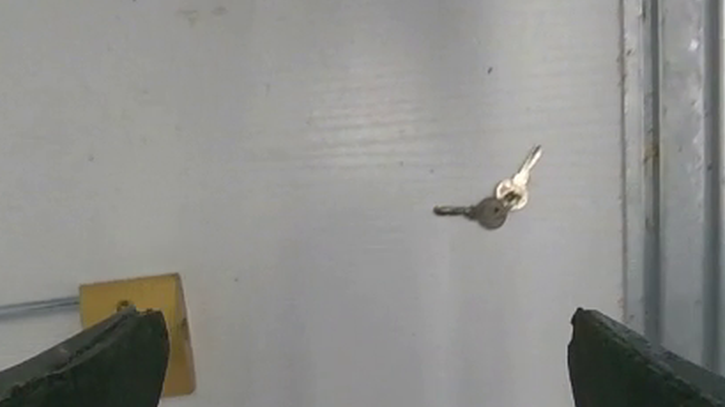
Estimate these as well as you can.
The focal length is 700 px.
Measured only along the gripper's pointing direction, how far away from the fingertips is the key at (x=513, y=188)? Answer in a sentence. The forward offset of the key at (x=513, y=188) from the gripper's fingertips along the tool axis is 15.1 cm.
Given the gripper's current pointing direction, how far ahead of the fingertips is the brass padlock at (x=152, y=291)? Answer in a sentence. Along where the gripper points, the separation between its tips and the brass padlock at (x=152, y=291) is 10.5 cm.
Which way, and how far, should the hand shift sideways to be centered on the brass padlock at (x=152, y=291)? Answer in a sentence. The horizontal offset in the image from the tool tip to the brass padlock at (x=152, y=291) is 9.9 cm left.
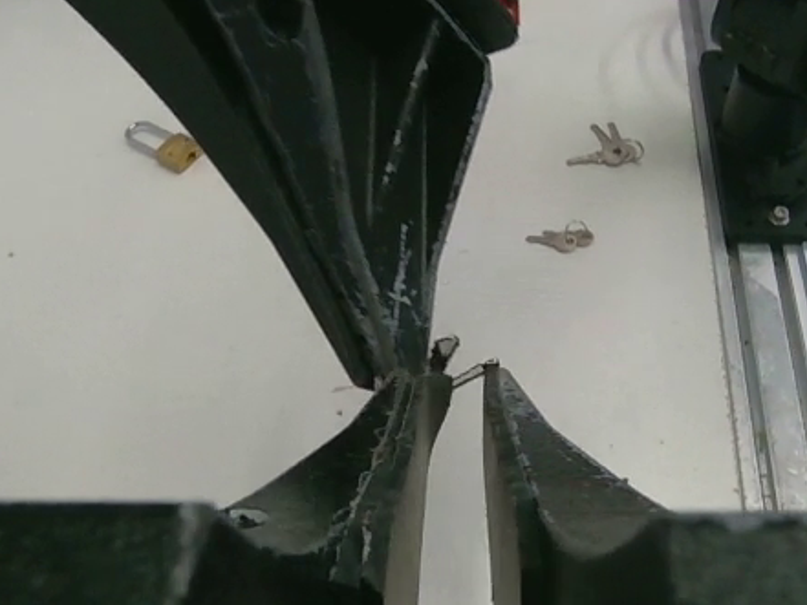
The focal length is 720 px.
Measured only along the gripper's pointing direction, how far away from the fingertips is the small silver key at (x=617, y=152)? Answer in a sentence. The forward offset of the small silver key at (x=617, y=152) from the gripper's fingertips along the tool axis is 35.2 cm.
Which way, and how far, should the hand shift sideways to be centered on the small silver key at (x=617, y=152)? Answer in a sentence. The horizontal offset in the image from the tool tip to the small silver key at (x=617, y=152) is 12.0 cm right.
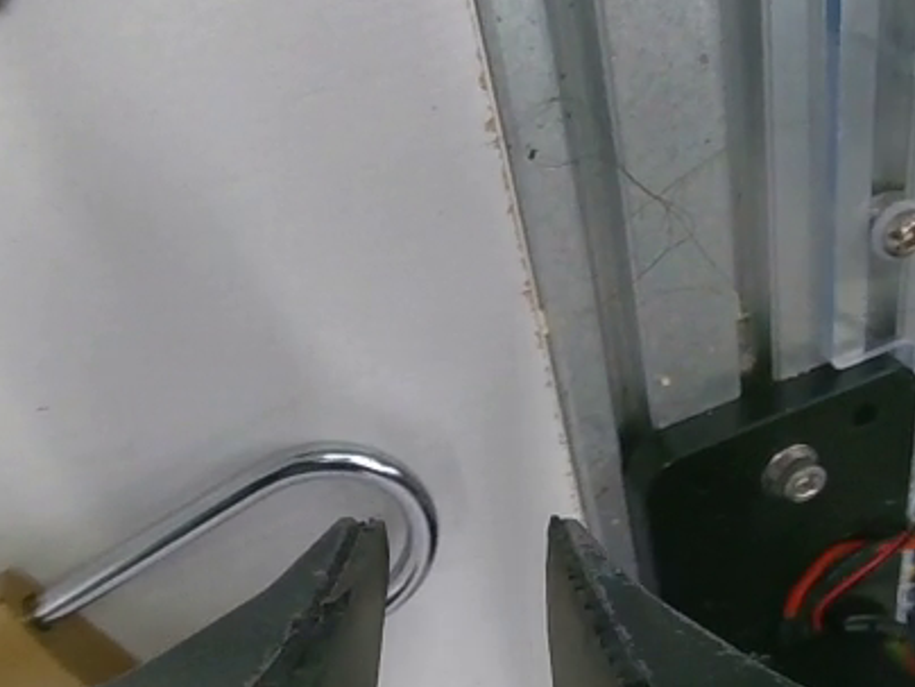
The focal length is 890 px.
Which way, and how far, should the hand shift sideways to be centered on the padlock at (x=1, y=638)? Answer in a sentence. The horizontal offset in the image from the tool tip to the padlock at (x=1, y=638) is 8.2 cm left.
